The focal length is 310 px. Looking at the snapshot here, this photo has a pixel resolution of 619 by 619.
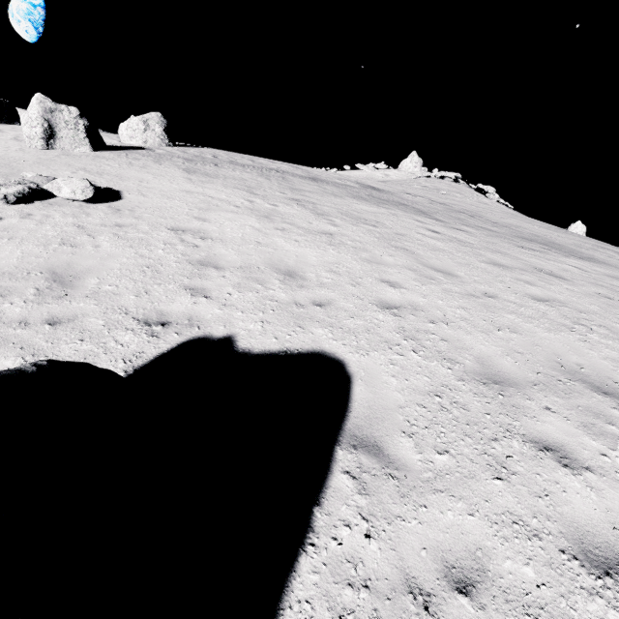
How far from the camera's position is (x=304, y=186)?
1574cm

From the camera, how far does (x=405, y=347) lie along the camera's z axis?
504 cm

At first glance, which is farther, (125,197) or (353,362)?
(125,197)

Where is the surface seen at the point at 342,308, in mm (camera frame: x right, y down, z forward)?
(631, -27, 5855)

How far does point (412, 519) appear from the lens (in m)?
2.87

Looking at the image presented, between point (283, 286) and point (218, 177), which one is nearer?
point (283, 286)

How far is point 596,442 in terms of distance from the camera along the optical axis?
3.86 meters

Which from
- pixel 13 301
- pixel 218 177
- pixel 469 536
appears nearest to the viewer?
pixel 469 536

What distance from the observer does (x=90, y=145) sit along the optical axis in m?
16.0

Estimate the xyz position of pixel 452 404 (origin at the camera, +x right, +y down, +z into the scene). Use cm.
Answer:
(189, 126, 410)

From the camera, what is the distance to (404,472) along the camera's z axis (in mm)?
3240

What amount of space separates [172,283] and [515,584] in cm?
608

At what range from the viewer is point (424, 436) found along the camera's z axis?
362cm

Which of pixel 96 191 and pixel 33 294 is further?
pixel 96 191

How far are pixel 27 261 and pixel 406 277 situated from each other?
7.92 m

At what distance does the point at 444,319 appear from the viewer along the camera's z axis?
234 inches

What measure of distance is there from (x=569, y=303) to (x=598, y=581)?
263 inches

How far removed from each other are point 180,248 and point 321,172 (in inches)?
711

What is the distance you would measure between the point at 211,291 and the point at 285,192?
923 cm

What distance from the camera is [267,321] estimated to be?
520cm

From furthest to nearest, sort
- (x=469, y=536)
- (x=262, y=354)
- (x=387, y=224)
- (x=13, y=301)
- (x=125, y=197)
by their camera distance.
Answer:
(x=387, y=224) → (x=125, y=197) → (x=13, y=301) → (x=262, y=354) → (x=469, y=536)

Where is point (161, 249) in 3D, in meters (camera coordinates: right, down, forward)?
(-3.40, -1.39, 7.10)

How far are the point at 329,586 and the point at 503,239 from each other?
14093 mm
